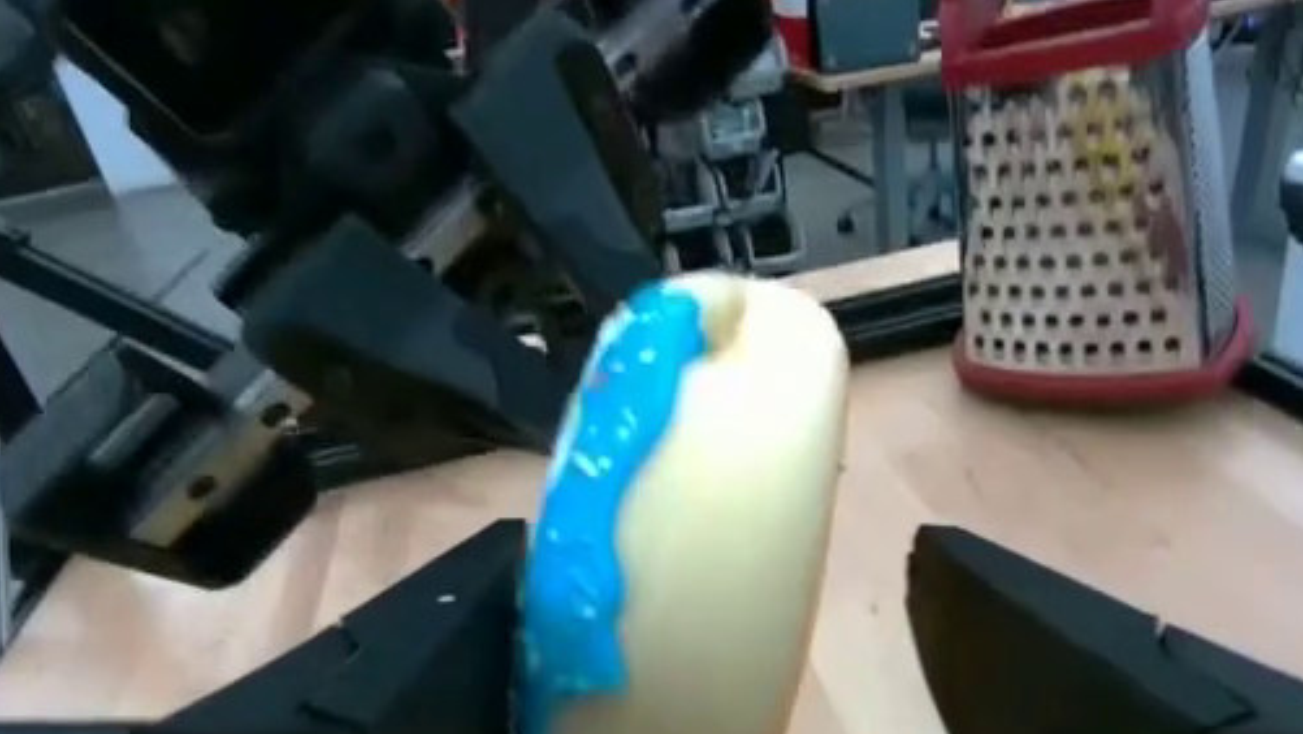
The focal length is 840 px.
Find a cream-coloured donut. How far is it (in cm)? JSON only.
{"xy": [677, 547], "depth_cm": 8.0}
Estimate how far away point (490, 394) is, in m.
0.137
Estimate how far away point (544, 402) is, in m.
0.138
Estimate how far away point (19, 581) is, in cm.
51.0
